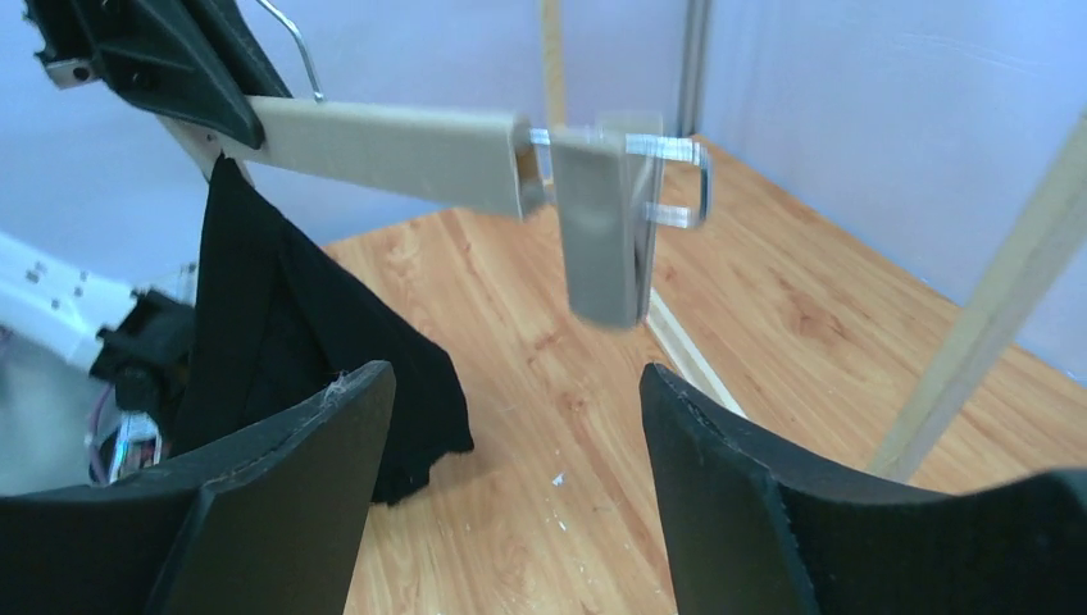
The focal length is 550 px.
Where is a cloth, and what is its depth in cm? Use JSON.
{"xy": [296, 323], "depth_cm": 33.6}
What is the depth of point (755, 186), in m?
0.793
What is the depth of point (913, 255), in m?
0.625
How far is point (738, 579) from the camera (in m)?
0.080
